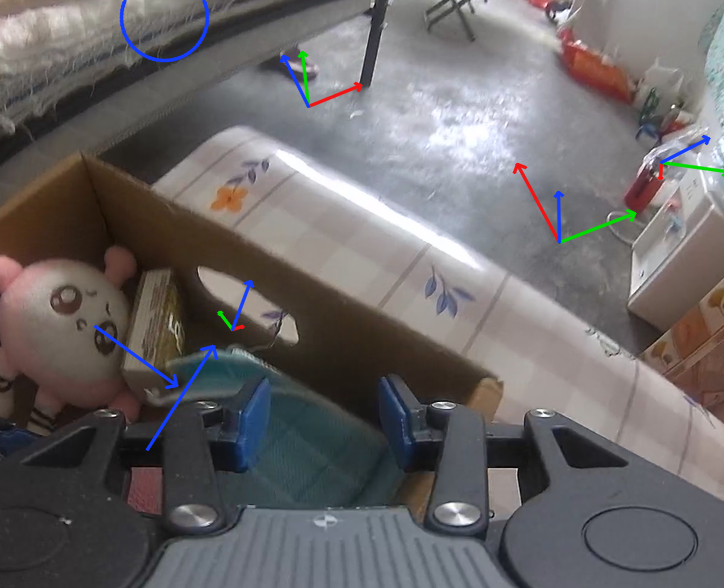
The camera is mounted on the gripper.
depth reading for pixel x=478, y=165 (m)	1.190
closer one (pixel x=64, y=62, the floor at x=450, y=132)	pixel x=64, y=62
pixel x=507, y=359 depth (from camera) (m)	0.324
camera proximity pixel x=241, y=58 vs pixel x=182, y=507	pixel x=182, y=507
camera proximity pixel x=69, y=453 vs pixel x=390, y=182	pixel x=69, y=453
